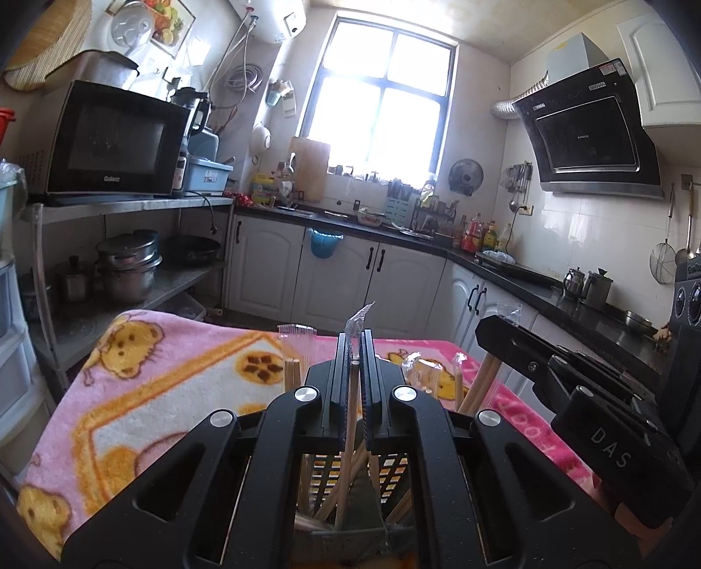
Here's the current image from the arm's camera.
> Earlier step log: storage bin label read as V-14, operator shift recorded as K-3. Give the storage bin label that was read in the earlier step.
V-14
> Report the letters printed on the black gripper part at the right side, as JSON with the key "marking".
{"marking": "DAS"}
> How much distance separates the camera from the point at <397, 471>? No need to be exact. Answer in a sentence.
In camera coordinates, the point at <397, 471> has a depth of 0.2 m.
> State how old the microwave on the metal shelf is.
I can't tell the microwave's age from the photo.
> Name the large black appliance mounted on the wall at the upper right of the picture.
It is a range hood.
